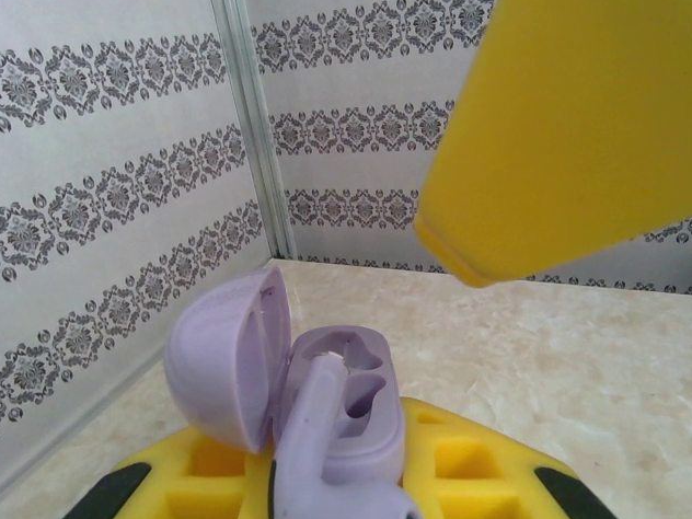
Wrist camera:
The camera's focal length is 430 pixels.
What depth does the camera see the purple charging case @ x=373, y=380 at (mm)? Just the number.
Answer: 79
Taking depth into account, what's the distance between pixel x=318, y=280 and the purple earbud @ x=308, y=435 (mm)? Just the number.
Answer: 629
I want to know how far pixel x=362, y=78 is from the camera. (Unit: mm) Just the number.
Answer: 634
What's the camera depth reading for the purple earbud @ x=308, y=435 (mm)? Just the number.
Answer: 56
From this vantage point, how far off is pixel x=318, y=280 (mm)? Just the number.
Answer: 684
Estimate the distance between the camera and pixel x=334, y=73. (Unit: mm) Just the number.
Answer: 647
